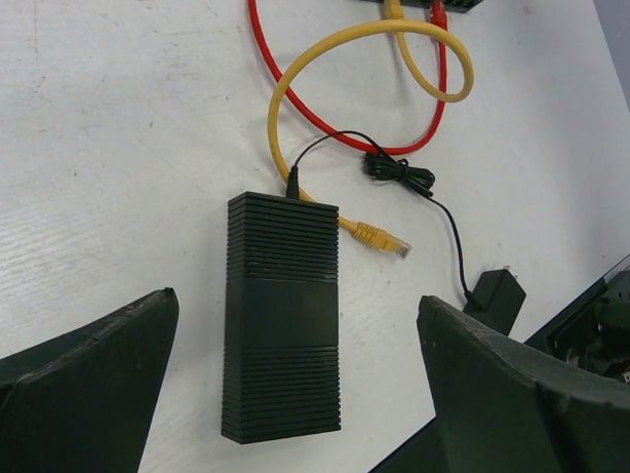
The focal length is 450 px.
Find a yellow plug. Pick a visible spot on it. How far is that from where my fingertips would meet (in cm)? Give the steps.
Where the fingertips would meet: at (295, 302), depth ≈ 14.9 cm
Yellow plug: at (375, 236), depth ≈ 32.0 cm
Forward = object depth - fingertip depth = 32.0 - 14.9 = 17.1 cm
Right of the fingertips ≈ 5.1 cm
Down from the fingertips ≈ -2.8 cm
Total distance = √(forward² + right² + down²) = √(17.1² + 5.1² + (-2.8)²) = 18.1 cm
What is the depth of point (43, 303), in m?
0.219
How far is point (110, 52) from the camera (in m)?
0.253
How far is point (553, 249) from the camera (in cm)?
46.1
